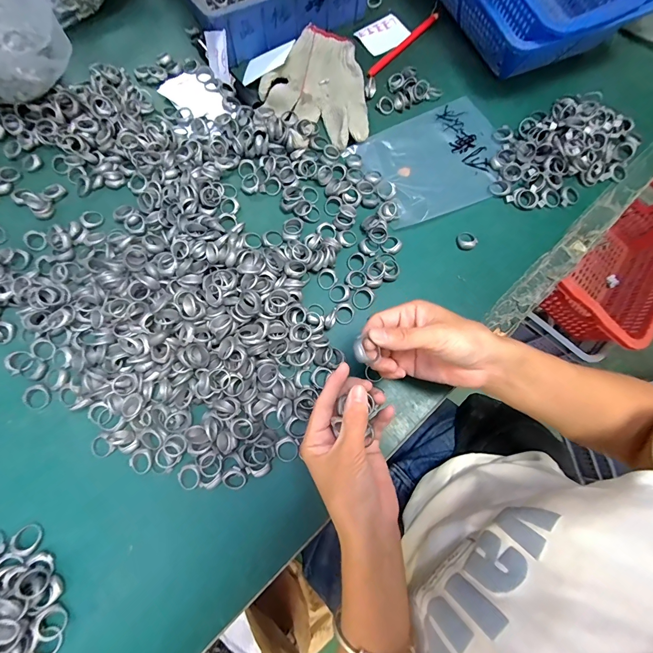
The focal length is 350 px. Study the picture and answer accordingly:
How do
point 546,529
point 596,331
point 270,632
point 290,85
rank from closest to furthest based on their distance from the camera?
point 546,529, point 270,632, point 290,85, point 596,331

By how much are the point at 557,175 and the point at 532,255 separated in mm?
110

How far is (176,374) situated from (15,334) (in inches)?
7.42

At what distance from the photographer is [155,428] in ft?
1.100

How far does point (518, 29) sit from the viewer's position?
17.26 inches

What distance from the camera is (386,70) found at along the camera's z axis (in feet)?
1.593

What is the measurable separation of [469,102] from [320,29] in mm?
233

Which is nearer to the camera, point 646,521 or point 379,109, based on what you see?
point 646,521

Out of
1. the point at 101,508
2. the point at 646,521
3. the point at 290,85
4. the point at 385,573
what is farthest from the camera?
the point at 290,85

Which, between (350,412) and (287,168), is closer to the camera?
(350,412)

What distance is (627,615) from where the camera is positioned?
0.181m

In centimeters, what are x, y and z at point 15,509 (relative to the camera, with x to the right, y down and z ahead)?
(-28.7, 16.9, 32.2)

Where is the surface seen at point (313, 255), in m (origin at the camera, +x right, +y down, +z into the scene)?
(-0.014, -0.079, 0.389)

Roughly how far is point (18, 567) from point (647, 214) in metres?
1.398

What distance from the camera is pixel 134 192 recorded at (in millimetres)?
422

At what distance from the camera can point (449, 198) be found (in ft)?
1.376

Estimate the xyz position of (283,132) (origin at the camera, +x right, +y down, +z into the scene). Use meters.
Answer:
(-0.054, -0.240, 0.432)

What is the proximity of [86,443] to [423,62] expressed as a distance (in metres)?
0.637

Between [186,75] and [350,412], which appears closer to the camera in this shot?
[350,412]

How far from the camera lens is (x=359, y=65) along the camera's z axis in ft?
1.584

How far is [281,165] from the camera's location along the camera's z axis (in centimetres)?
43.2

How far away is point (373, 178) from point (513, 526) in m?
0.380

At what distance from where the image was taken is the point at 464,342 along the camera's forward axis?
0.903 ft
